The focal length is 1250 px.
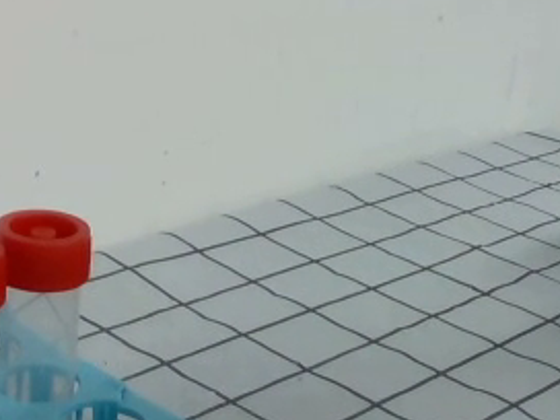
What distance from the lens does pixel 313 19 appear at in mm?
680

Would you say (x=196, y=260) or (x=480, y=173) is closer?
(x=196, y=260)

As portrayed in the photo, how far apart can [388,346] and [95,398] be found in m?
0.25

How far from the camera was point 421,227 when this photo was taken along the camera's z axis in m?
0.81

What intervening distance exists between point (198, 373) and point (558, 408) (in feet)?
0.56

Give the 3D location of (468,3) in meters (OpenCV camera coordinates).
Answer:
(0.117, -0.128, 0.782)

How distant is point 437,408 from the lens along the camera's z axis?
559 mm

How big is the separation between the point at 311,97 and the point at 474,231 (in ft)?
0.57

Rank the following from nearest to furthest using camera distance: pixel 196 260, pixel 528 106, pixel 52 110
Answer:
1. pixel 52 110
2. pixel 196 260
3. pixel 528 106

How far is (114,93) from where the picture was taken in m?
0.59

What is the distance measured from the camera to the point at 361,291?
68.7 cm

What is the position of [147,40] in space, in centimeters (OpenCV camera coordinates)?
(-6.1, -7.8, 59.3)

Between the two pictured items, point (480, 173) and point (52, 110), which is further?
point (480, 173)

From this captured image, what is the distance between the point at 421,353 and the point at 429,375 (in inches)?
0.94

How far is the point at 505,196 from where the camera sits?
2.964 ft

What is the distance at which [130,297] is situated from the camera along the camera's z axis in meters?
0.63

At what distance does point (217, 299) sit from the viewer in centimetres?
64.5

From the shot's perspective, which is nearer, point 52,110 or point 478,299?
point 52,110

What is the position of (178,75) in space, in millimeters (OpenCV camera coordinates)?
(-49, -65, 616)

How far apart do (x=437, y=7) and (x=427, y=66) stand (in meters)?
0.04

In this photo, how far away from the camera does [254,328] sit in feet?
2.03

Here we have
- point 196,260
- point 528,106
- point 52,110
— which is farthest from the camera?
point 528,106

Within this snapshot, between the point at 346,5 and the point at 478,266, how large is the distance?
0.18m
